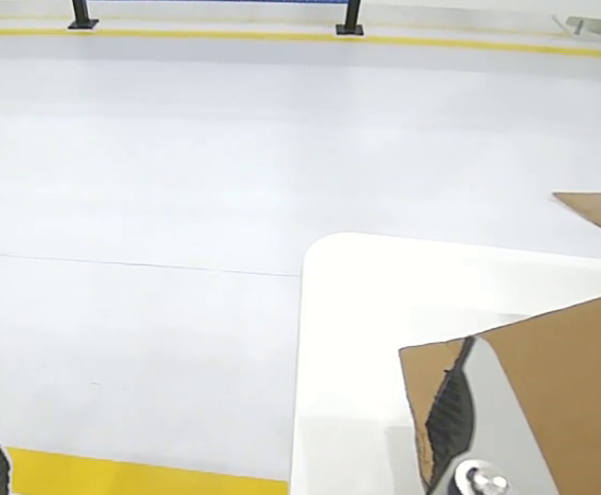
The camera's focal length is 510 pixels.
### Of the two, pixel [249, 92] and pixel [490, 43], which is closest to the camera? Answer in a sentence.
Measured from the camera, the closer of pixel [249, 92] and pixel [490, 43] is pixel [249, 92].

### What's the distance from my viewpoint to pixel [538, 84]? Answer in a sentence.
The range from the camera to pixel [538, 84] is 8.6 feet.

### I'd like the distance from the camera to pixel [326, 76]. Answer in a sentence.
The camera depth at pixel [326, 76] is 8.2 feet.

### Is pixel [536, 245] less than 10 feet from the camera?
Yep.

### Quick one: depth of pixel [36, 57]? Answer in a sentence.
Looking through the camera, pixel [36, 57] is about 8.0 feet away.

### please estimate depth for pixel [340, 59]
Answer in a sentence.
Measured from the camera, pixel [340, 59] is 8.6 feet away.

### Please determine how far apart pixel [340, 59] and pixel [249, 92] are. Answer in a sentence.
The estimated distance from pixel [249, 92] to pixel [340, 59] is 1.9 feet.

